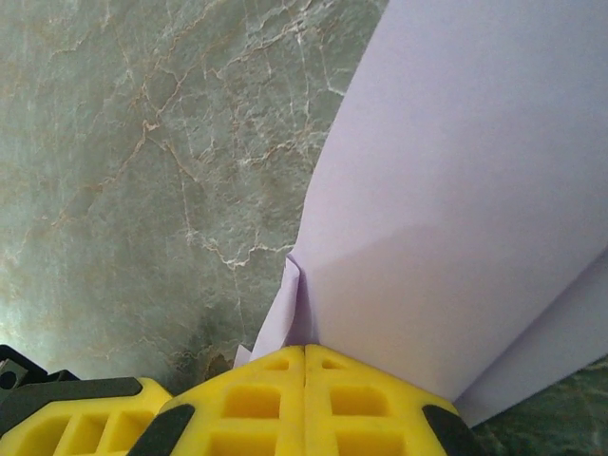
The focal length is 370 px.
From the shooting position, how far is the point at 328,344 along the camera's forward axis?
0.09 m

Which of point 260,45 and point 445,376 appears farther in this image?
point 260,45

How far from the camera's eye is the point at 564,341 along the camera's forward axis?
0.06m

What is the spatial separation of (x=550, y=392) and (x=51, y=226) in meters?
0.29

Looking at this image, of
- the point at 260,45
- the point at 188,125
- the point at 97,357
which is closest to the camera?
the point at 260,45

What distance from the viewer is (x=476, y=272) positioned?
0.208ft

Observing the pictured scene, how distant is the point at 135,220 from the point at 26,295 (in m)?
0.23

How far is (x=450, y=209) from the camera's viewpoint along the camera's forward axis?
65 millimetres

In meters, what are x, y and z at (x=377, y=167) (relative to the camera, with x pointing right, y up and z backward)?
(0.014, 0.012, -0.076)

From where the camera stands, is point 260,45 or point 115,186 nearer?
point 260,45

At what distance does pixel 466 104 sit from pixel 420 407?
0.171ft

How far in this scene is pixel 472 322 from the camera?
65 mm

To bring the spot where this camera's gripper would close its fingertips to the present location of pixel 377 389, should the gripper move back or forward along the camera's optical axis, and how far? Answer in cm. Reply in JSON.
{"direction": "back", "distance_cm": 2.3}

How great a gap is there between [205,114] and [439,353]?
0.327ft

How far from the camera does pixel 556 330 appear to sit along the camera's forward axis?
58mm

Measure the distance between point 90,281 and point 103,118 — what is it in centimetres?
8.9

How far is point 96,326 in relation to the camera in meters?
0.20

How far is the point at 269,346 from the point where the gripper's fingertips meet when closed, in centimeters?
1.3

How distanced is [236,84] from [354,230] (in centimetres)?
6.2

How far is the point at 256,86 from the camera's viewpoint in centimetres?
10.5

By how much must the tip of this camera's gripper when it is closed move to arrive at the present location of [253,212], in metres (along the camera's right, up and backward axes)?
(-0.016, 0.039, -0.015)

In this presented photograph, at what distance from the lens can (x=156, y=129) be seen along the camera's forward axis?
0.15m

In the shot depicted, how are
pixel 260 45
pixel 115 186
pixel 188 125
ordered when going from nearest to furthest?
pixel 260 45 < pixel 188 125 < pixel 115 186

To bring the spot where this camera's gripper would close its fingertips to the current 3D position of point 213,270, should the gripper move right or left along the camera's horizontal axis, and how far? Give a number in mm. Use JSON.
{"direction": "left", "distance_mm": 32}

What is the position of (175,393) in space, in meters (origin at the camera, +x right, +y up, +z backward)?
(-0.052, -0.067, -0.146)

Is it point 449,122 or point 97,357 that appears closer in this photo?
point 449,122

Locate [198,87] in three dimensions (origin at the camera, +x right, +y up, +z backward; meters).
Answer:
(-0.037, 0.046, -0.125)
